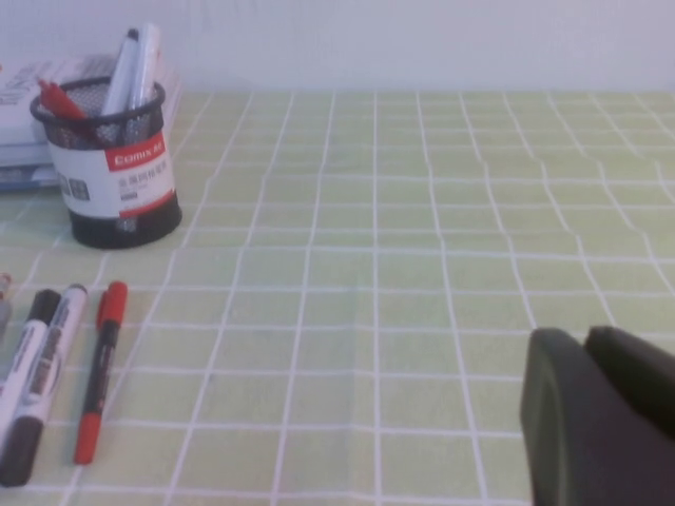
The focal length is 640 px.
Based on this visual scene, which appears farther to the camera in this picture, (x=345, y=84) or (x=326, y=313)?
(x=345, y=84)

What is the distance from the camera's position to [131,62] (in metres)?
0.47

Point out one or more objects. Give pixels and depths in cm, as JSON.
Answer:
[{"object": "holder", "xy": [117, 158], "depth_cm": 44.9}]

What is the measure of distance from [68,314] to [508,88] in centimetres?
56.8

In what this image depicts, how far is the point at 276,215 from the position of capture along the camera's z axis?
0.52 m

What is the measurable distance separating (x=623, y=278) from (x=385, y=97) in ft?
1.30

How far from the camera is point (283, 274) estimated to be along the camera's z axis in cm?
44.8

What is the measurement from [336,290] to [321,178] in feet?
0.56

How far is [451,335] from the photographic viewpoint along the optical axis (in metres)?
0.39

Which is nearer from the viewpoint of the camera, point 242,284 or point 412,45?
point 242,284

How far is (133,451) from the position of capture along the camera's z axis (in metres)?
0.32

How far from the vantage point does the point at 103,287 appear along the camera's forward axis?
439 millimetres

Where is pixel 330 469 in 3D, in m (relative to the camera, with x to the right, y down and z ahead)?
(0.001, 0.102, 0.309)

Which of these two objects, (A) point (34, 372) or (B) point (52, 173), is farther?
(B) point (52, 173)

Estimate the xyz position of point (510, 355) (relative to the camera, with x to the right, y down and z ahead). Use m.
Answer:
(0.106, 0.056, 0.373)

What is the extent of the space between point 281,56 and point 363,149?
0.659 feet

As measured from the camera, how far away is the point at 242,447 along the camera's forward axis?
32.2cm

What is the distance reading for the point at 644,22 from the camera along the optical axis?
0.70m
